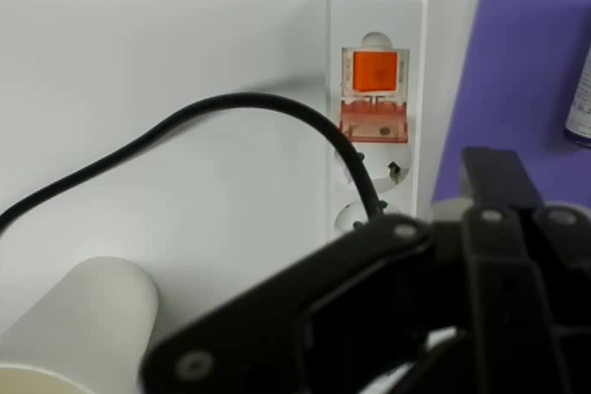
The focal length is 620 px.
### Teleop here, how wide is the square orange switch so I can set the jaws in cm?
Approximately 2.1 centimeters

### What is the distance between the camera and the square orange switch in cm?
Approximately 30.6 centimeters

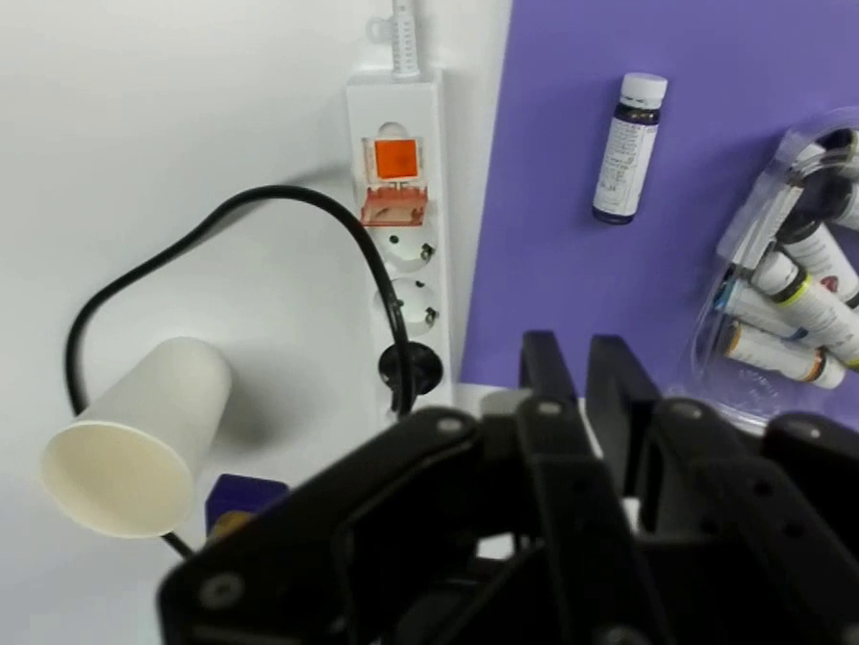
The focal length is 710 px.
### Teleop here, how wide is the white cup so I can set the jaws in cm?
Approximately 8.2 centimeters

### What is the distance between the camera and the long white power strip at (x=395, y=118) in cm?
Approximately 35.7 centimeters

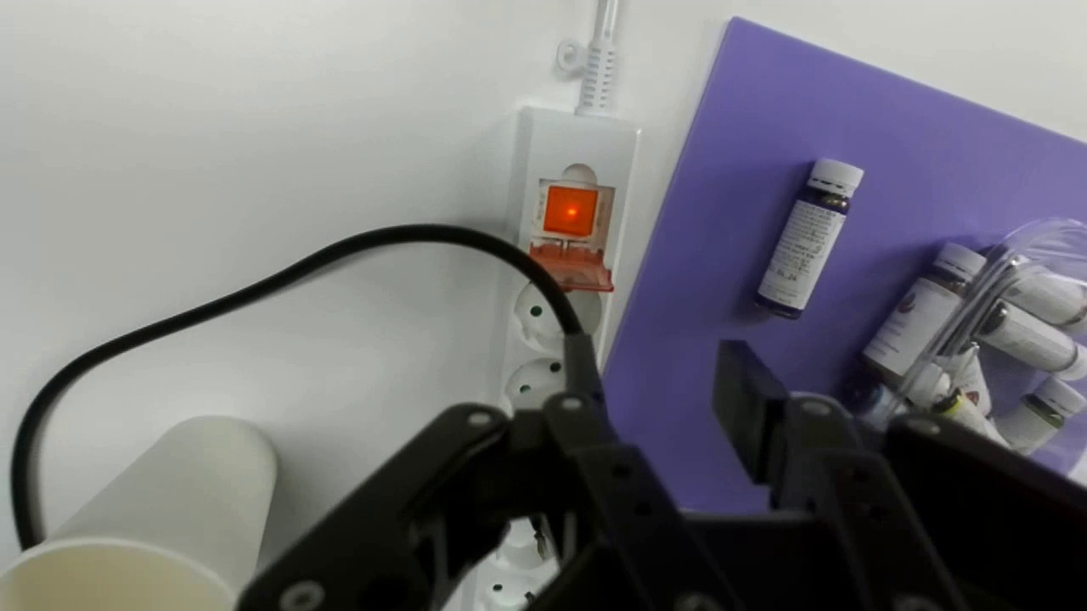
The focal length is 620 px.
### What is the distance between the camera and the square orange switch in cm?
Approximately 26.8 centimeters

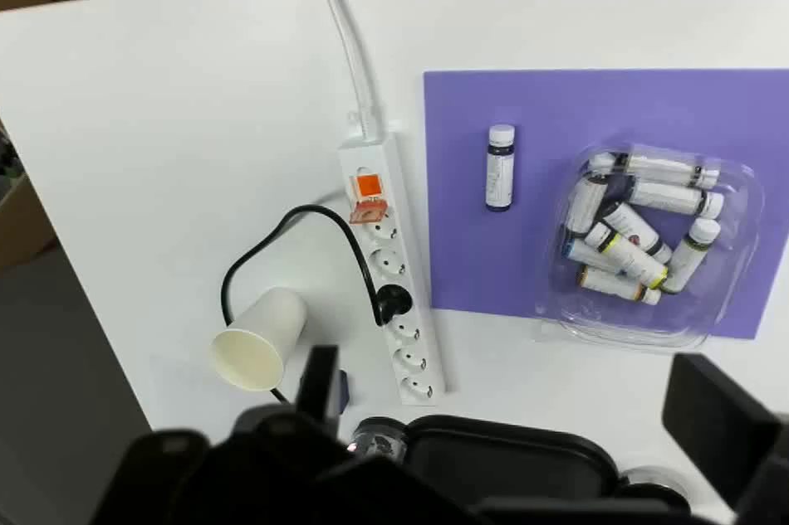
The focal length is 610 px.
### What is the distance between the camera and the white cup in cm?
Approximately 70.1 centimeters

